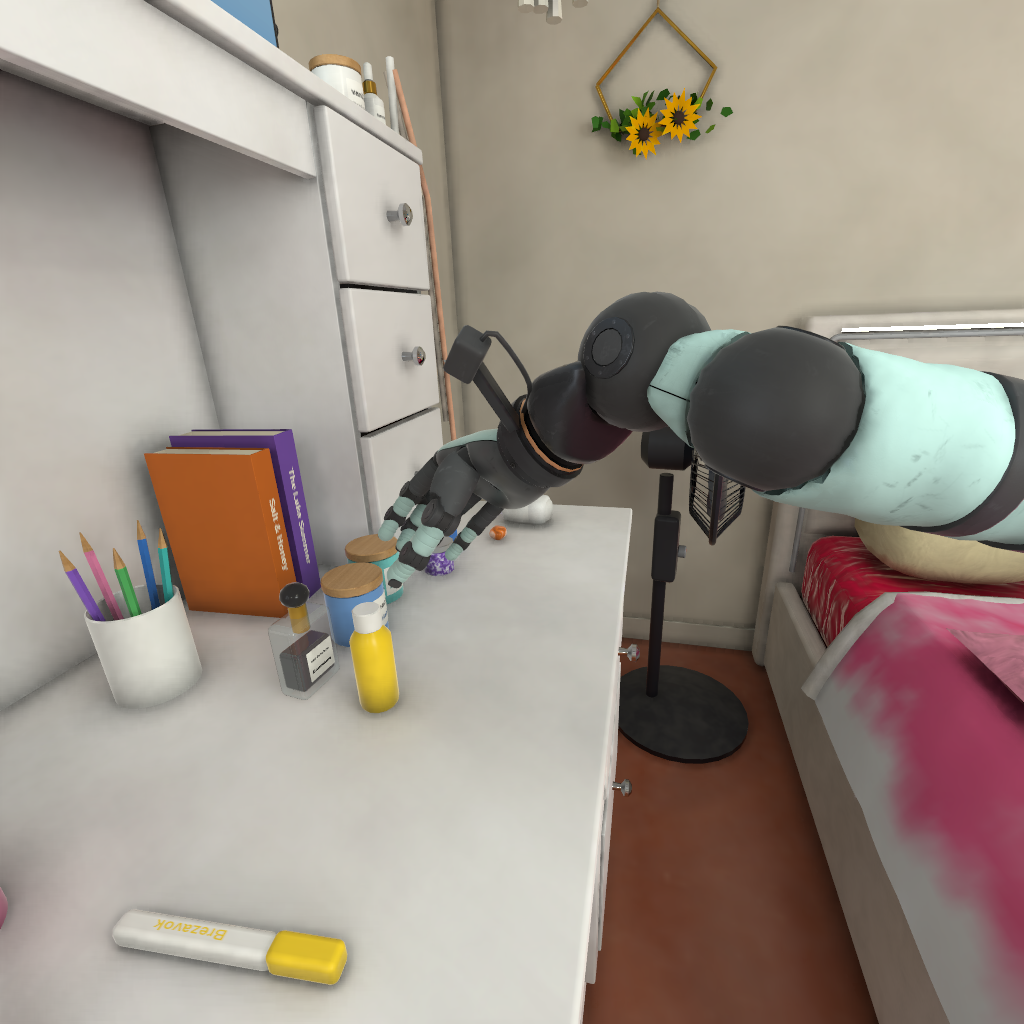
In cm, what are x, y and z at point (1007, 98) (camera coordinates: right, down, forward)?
(109.1, -91.1, 114.0)

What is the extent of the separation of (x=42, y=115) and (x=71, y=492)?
1.157 ft

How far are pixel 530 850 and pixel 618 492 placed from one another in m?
1.403

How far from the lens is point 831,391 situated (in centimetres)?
20.8

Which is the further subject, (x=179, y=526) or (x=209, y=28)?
(x=179, y=526)

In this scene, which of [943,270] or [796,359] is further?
[943,270]

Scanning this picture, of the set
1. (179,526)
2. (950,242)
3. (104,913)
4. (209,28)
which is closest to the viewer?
(104,913)

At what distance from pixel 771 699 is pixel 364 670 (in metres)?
1.455

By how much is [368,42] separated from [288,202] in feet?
2.540

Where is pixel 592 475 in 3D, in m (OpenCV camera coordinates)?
(0.259, -0.118, 1.668)

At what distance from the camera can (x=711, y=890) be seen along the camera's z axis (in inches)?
40.19

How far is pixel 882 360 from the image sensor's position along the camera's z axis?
0.716 feet

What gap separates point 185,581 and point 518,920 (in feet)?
1.751

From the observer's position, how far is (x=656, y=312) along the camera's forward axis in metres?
0.261

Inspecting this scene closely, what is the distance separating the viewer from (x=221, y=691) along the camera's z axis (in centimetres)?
49.0

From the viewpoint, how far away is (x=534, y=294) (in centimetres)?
152.2

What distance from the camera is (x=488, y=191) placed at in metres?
1.458

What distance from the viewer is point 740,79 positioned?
4.068ft

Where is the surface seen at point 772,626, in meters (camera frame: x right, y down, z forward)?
(0.775, 0.341, 1.540)

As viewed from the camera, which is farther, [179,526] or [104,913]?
[179,526]

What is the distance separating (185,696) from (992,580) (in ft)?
4.683

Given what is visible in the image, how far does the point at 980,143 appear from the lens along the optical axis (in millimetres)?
1175

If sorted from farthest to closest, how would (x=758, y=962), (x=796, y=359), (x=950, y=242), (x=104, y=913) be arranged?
(x=950, y=242), (x=758, y=962), (x=104, y=913), (x=796, y=359)
